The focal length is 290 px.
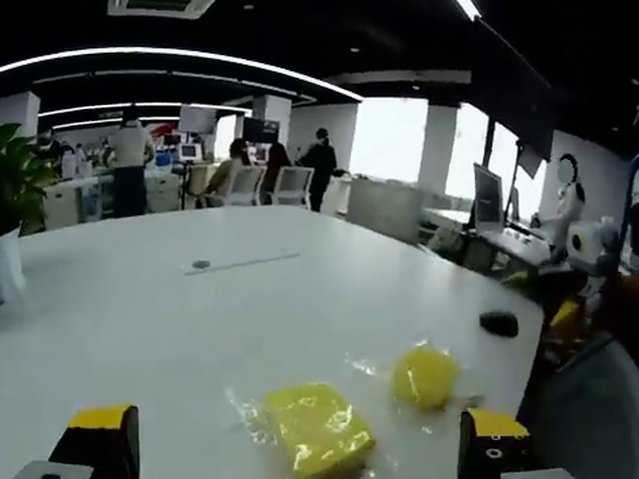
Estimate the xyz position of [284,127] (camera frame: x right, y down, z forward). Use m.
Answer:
(-0.762, -2.616, 6.198)

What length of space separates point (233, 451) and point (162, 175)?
10.087 feet

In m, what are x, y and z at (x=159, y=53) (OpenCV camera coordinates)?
(-2.106, -2.703, 2.859)

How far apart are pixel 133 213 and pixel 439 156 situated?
462.0cm

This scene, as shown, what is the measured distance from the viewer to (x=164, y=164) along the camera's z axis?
14.698 feet

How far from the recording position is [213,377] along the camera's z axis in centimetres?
26.8

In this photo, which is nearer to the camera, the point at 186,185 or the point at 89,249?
the point at 89,249

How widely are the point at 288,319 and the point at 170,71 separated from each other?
17.408 ft

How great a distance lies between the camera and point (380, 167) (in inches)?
210.70

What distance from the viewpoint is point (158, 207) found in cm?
270.6

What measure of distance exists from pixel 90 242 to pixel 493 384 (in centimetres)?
93.5

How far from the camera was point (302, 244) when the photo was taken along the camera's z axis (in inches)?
31.13

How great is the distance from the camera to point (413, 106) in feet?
15.66

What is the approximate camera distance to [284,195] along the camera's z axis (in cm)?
312.6

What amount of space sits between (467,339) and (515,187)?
1.67m

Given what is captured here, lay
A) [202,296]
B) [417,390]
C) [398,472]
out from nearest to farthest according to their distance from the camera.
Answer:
[398,472] → [417,390] → [202,296]

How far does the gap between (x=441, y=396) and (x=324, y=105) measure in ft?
21.54

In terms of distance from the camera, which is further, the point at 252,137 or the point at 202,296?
the point at 252,137

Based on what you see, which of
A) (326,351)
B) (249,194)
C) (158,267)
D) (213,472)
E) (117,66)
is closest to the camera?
(213,472)

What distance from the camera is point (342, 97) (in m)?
5.60

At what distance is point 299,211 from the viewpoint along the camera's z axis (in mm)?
1245

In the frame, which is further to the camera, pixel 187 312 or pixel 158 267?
pixel 158 267

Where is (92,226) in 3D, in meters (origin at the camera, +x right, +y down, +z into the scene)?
(-0.749, -0.072, 0.726)
